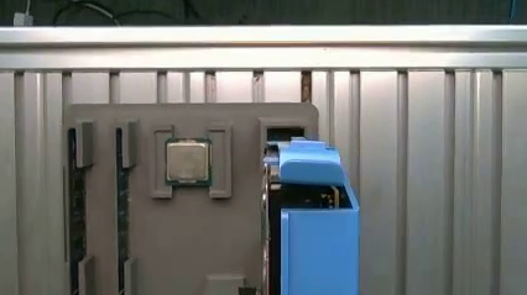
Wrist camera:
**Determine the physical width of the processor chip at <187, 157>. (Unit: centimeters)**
3.5 cm

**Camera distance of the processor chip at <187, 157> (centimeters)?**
38.6 cm

